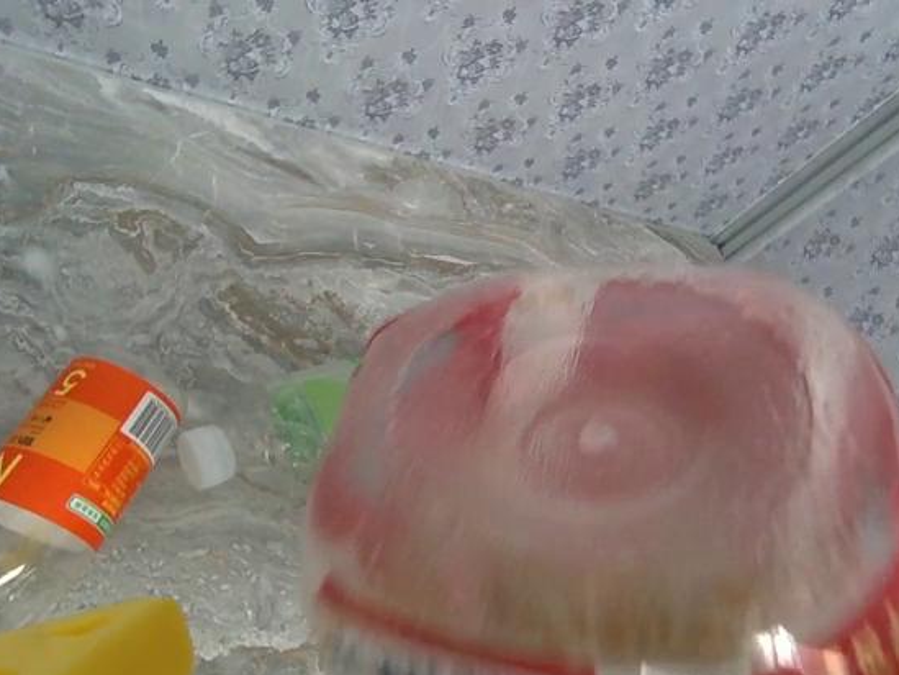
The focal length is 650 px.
Looking at this photo, which side of the green cap at (302, 410) holds the orange-labelled bottle at (81, 459), left or right? left
If the green cap at (302, 410) tows the orange-labelled bottle at (81, 459) behind it, which way is the pair heading in the image, left or right? right
